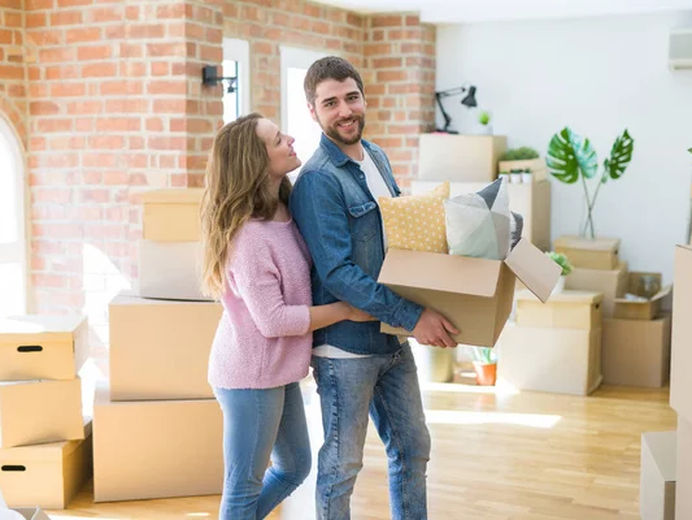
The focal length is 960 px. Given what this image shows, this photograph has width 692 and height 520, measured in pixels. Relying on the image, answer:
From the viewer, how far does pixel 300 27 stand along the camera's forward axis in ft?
18.3

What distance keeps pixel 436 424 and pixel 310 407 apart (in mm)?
643

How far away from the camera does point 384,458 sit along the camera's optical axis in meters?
4.17

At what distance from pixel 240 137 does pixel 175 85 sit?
2023 mm

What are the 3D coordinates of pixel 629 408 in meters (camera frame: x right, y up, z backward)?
(1.46, -0.77, -5.00)

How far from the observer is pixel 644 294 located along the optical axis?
584 cm

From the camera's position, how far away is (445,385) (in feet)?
17.9

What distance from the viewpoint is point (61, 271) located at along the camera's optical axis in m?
4.69

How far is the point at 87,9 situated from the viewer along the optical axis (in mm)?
4476

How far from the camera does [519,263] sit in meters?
2.42

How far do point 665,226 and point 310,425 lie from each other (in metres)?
2.75

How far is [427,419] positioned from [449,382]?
0.77 m

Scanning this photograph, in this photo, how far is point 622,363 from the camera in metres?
5.55

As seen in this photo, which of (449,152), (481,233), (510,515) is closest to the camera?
(481,233)

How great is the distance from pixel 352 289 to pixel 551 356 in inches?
126

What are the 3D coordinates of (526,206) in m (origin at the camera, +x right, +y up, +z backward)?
(1.07, 0.32, -5.73)

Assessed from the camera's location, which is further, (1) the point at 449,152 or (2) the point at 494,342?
(1) the point at 449,152

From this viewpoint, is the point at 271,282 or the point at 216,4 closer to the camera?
the point at 271,282

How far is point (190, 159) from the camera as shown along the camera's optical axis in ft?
14.3

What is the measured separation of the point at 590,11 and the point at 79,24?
3.08m

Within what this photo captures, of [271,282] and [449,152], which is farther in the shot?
[449,152]

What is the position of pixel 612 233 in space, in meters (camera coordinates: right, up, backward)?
(1.68, 0.17, -6.11)

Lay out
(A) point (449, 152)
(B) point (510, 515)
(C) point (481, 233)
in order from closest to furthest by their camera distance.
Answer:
1. (C) point (481, 233)
2. (B) point (510, 515)
3. (A) point (449, 152)
